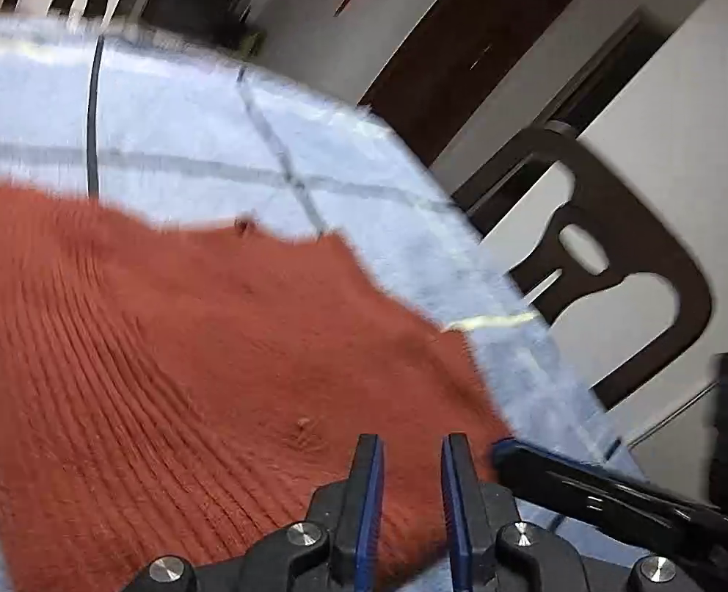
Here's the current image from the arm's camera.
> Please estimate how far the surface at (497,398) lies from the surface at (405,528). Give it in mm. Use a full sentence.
The distance from the surface at (497,398) to the surface at (405,528) is 147 millimeters.
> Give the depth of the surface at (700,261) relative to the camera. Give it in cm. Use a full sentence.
From the lens, the surface at (700,261) is about 109.8 centimeters away.
